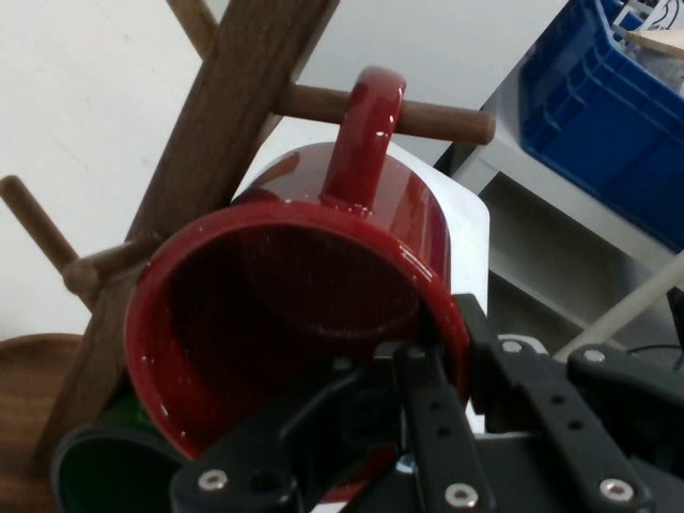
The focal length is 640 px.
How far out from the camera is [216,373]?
0.209m

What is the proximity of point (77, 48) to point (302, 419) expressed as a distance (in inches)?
20.34

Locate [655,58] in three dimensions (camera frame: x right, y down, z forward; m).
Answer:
(0.524, -0.332, 1.093)

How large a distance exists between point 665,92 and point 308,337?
3.220ft

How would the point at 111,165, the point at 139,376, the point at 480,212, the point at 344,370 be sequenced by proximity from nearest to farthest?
1. the point at 344,370
2. the point at 139,376
3. the point at 111,165
4. the point at 480,212

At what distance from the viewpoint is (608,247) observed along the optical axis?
1650 millimetres

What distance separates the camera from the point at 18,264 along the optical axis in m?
0.387

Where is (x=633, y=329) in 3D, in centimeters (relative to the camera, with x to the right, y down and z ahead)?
(65.5, 16.7, 147.1)

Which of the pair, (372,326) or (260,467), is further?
(372,326)

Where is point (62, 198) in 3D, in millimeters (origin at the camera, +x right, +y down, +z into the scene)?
(-188, -39, 438)

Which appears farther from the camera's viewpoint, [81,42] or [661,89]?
[661,89]

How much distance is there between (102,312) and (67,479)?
75mm

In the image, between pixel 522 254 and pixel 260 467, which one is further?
pixel 522 254

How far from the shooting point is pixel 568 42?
47.41 inches

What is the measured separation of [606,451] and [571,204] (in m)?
1.117

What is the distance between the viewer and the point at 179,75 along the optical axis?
1.971ft

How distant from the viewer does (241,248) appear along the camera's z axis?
0.226 meters

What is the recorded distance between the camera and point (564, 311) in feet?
4.426

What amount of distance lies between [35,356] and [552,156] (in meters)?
0.959

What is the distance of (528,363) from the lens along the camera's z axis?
0.139 meters

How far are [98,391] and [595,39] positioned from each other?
105.2cm

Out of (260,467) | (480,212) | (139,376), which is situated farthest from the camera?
(480,212)

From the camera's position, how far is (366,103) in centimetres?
15.8
